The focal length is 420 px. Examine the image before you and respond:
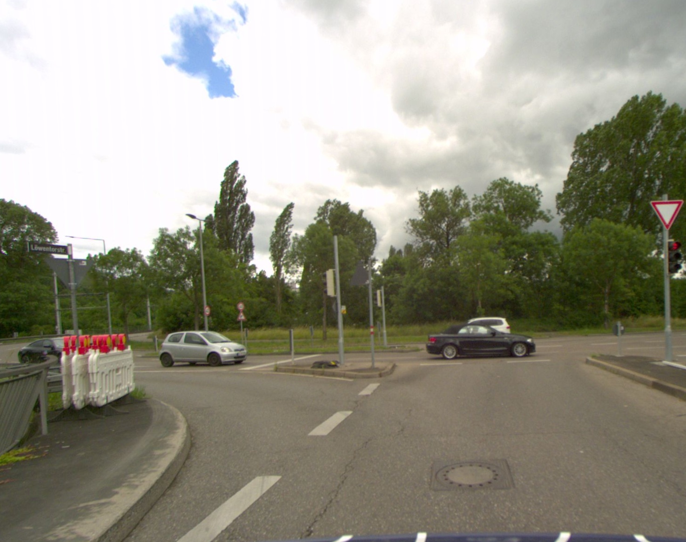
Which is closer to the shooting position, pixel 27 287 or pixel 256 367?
pixel 256 367

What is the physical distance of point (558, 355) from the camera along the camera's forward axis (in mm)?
14739

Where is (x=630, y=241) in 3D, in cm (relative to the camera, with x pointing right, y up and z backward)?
(2220, 245, -2956)

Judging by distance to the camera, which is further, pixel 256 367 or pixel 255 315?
pixel 255 315

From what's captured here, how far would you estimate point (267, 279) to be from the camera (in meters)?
83.6

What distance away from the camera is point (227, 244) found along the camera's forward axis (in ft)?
248

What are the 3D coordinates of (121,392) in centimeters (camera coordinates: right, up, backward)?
(-395, -228, -855)

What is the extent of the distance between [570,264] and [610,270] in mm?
7857

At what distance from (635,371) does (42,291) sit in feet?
323

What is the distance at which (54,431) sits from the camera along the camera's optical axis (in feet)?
23.9

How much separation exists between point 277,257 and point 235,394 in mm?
48851

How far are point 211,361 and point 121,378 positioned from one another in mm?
10000

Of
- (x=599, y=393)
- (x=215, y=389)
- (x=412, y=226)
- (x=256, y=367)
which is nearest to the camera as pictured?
(x=599, y=393)

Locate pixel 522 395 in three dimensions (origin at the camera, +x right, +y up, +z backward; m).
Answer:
(3.53, -2.40, -7.58)

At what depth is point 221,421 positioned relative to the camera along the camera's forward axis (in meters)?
7.88

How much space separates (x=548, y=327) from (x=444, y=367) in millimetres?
29356

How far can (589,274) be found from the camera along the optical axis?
34.6m

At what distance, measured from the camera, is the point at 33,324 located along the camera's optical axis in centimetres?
8685

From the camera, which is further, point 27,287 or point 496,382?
point 27,287

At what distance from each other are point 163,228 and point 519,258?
106 ft

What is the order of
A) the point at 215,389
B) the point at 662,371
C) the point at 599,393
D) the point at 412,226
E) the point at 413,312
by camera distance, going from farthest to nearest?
the point at 412,226, the point at 413,312, the point at 215,389, the point at 662,371, the point at 599,393

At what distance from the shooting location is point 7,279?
87.1 m

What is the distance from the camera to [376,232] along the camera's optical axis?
7577 centimetres
